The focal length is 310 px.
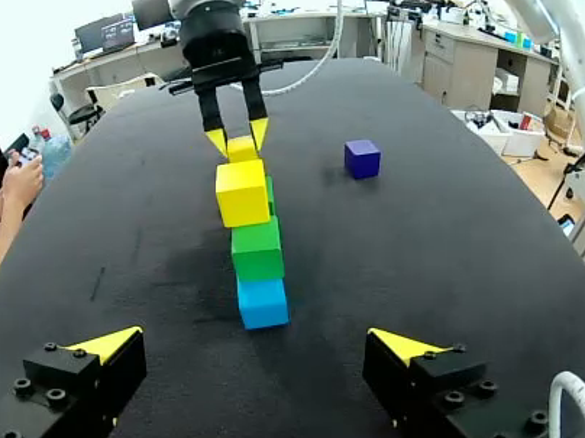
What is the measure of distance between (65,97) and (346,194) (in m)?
3.001

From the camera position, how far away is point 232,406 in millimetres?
162

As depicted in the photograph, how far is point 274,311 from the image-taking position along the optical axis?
19.3 cm

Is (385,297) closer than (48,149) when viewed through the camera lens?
Yes

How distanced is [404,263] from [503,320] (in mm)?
100

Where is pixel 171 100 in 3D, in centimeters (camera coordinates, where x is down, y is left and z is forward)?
(-25.6, 25.2, 57.9)

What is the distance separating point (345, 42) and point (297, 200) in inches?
112.05

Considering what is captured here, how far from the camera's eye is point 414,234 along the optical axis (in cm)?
26.3

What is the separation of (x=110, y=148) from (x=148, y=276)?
31.8cm

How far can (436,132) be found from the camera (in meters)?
0.406

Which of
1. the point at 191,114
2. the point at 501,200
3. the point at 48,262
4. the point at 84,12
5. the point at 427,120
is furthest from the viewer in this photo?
the point at 84,12

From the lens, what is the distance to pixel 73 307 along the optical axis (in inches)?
8.40

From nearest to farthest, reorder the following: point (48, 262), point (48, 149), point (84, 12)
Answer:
1. point (48, 262)
2. point (48, 149)
3. point (84, 12)

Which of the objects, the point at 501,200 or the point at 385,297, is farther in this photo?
the point at 501,200

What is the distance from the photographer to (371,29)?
2.456m

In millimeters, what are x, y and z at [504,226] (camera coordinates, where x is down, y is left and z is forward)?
(7, -222, 262)

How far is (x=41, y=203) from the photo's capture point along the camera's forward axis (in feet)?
1.106

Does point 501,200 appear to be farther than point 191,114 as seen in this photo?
No

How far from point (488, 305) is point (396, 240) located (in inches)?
4.00

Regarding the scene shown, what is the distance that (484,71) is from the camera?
1572 millimetres

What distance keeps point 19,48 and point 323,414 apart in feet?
9.709

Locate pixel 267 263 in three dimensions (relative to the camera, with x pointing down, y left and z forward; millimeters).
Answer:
(28, 16, 189)

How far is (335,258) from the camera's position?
0.249 meters
